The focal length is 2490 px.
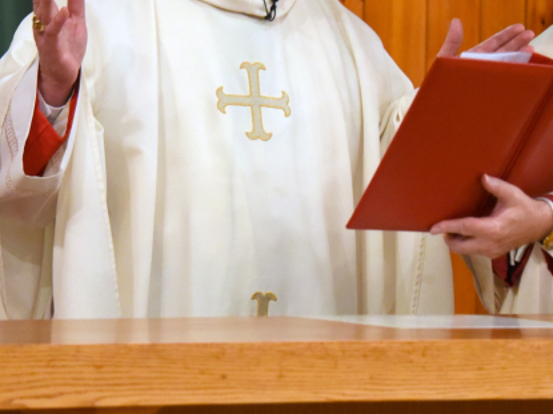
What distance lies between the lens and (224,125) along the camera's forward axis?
590 centimetres

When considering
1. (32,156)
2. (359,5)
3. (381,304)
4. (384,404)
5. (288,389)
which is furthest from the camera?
(359,5)

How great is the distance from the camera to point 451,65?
12.8ft

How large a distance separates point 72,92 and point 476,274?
1163 mm

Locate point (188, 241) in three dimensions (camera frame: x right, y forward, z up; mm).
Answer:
(-200, 5695, -79)

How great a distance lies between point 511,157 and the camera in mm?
4492

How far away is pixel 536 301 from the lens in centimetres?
521

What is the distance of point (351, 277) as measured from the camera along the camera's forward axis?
19.9ft

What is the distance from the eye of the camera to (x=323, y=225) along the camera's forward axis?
5.94m

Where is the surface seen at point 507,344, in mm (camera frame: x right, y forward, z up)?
(268, 2905, -160)

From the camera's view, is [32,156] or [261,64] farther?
[261,64]

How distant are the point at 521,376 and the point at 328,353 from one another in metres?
0.27

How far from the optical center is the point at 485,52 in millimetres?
4915

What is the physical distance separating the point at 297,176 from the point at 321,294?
290 millimetres

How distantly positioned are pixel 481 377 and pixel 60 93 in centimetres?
226

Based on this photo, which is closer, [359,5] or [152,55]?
[152,55]

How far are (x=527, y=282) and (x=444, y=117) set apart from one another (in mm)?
1200

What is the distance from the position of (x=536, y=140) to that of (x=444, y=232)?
300 millimetres

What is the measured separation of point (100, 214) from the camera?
5.23 meters

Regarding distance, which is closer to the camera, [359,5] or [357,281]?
[357,281]

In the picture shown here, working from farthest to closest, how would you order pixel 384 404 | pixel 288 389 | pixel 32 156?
pixel 32 156
pixel 384 404
pixel 288 389

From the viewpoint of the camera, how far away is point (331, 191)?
5.99 meters

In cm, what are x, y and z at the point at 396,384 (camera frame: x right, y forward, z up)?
(14, 281, -20)
